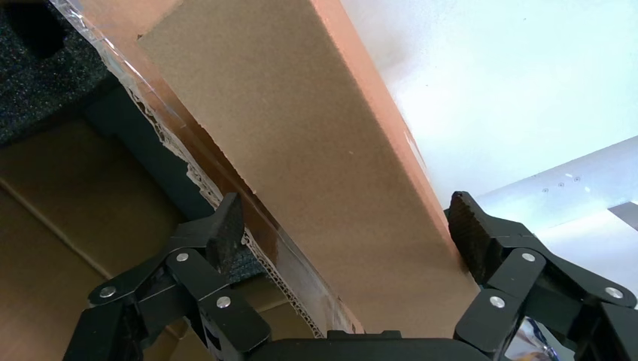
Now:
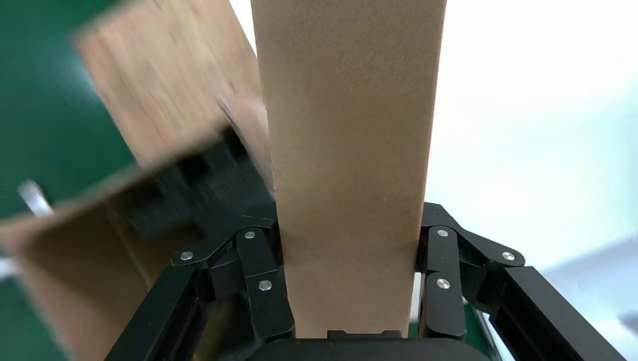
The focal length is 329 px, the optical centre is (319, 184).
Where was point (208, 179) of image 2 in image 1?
[70, 45]
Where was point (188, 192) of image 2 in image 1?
[42, 69]
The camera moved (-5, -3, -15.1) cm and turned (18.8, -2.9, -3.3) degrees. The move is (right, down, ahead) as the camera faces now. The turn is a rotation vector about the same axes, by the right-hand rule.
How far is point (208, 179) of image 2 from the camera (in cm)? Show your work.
In image 1: (70, 45)
Lens distortion: small
Without the rotation = (70, 45) rotated by (-18.8, 2.9, 3.3) degrees = (118, 151)
Disparity in x = 118 - 208 = -90 px
Pixels from centre = 118 - 319 = -201 px
Depth = (focal length · move right - pixels from centre · move ahead) / disparity = (329 · (-5) - (-201) · (-15.1)) / (-90) = (-1645 - 3035.1) / (-90) = -4680.1 / (-90) = 52.0 cm
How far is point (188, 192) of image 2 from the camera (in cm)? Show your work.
In image 1: (42, 69)
Lens distortion: small
Without the rotation = (42, 69) rotated by (-18.8, 2.9, 3.3) degrees = (88, 170)
Disparity in x = 88 - 188 = -100 px
Pixels from centre = 88 - 319 = -231 px
Depth = (focal length · move right - pixels from centre · move ahead) / disparity = (329 · (-5) - (-231) · (-15.1)) / (-100) = (-1645 - 3488.1) / (-100) = -5133.1 / (-100) = 51.3 cm
